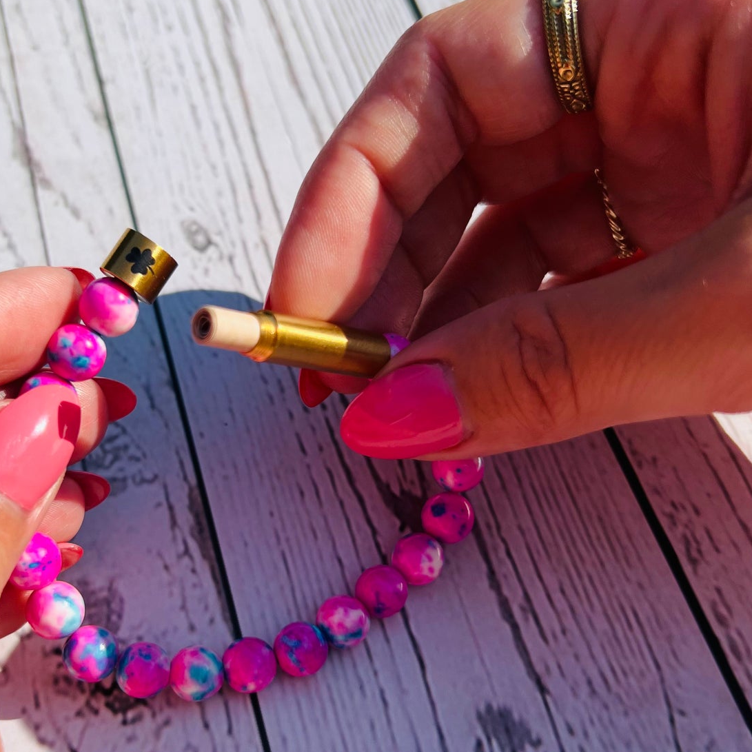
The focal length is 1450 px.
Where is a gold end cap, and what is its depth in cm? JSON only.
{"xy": [139, 264], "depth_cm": 20.7}
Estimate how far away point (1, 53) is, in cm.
26.3
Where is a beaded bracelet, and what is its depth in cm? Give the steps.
Pixel: (247, 652)
Opposite edges: (20, 393), (390, 616)
Size in the image = sqrt((390 - 20)^2 + (616 - 393)^2) = 432 px
Real size: about 6.2 cm
Distance from the camera = focal length * real size / size in the image = 1450 * 6.2 / 432 = 20.8 cm
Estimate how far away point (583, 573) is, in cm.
21.6
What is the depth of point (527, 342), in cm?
19.2
